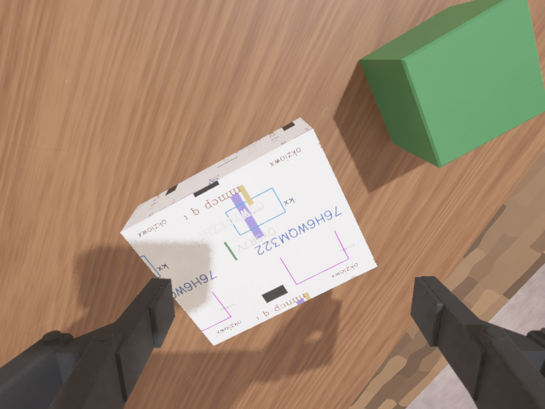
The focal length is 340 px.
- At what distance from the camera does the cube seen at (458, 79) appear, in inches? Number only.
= 5.1
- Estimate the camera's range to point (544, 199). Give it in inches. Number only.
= 8.4
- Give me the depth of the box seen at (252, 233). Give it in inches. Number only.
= 6.4
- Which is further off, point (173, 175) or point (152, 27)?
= point (173, 175)
